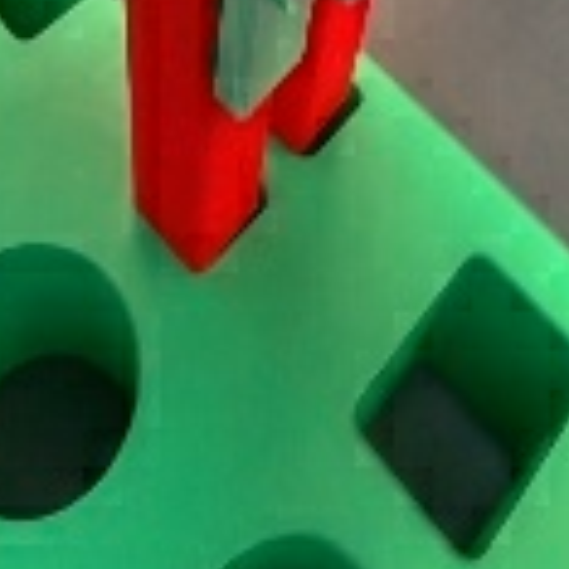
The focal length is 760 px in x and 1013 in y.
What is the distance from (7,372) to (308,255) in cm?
9.5

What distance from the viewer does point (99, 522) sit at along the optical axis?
0.544 ft

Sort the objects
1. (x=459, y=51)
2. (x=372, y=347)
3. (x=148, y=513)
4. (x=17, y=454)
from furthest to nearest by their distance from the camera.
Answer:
1. (x=459, y=51)
2. (x=17, y=454)
3. (x=372, y=347)
4. (x=148, y=513)

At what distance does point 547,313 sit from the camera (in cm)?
20.2

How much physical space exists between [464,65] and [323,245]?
0.412ft

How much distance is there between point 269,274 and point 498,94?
0.454 feet

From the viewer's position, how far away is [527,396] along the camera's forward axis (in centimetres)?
22.0

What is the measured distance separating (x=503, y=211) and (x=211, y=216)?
0.08m

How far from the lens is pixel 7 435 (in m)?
0.22

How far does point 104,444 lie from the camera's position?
0.22 metres

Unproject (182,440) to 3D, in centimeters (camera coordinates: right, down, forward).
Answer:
(-2.3, 2.6, 17.6)

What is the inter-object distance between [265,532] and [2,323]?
0.09m

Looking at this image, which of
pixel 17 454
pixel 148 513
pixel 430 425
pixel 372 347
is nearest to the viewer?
pixel 148 513

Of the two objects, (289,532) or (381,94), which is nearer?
(289,532)

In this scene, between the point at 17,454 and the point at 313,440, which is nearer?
the point at 313,440

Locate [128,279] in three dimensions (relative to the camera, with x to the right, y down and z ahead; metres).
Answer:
(-0.039, -0.001, 0.188)

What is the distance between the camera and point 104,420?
0.729ft

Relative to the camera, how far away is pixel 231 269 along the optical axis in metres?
0.19

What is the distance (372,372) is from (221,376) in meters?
0.04

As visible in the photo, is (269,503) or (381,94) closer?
(269,503)

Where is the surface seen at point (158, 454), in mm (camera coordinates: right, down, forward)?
(-29, 29, 173)

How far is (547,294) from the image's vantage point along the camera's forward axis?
204 mm

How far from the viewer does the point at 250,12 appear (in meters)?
0.13
